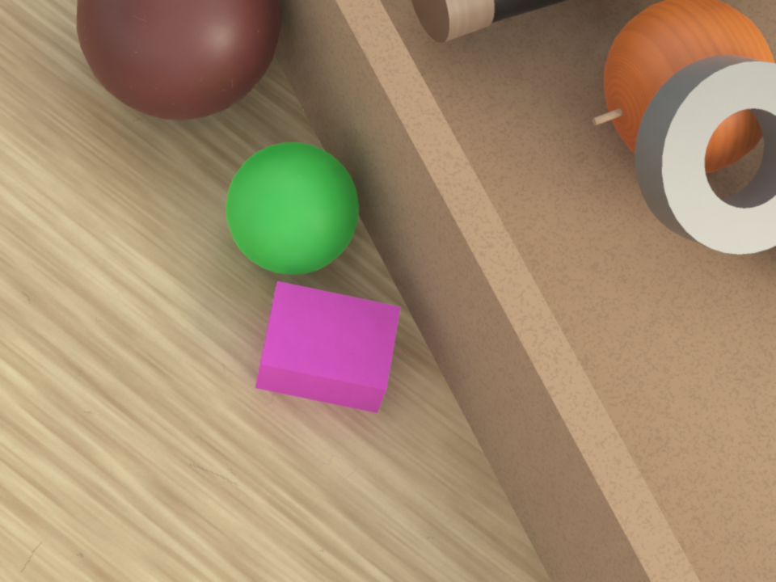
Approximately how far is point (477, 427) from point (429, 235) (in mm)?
67

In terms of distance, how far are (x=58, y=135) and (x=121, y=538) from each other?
14.2 centimetres

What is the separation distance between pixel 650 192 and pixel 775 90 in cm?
5.1

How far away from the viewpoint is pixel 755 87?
0.68m

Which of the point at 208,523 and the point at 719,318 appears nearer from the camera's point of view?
the point at 208,523

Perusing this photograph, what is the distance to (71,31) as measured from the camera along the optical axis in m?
0.74

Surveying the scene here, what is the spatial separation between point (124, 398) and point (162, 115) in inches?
3.66

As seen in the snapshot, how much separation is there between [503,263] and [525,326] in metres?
0.02

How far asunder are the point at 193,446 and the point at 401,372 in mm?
73

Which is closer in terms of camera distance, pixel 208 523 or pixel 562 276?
pixel 208 523

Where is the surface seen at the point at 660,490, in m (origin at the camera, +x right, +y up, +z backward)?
(0.088, -0.064, -0.696)

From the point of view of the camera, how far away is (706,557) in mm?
689

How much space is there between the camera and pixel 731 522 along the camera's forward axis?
0.69 metres

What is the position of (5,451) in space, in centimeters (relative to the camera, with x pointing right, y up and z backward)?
(-11.9, -5.0, -67.2)

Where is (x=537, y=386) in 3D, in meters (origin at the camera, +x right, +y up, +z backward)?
(0.044, -0.028, -0.631)

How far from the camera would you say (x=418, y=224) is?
675 mm

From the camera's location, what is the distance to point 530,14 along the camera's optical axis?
0.77 m

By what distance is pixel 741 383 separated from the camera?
0.72 meters

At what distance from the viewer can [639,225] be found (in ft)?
2.42

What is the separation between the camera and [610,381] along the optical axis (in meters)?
0.71
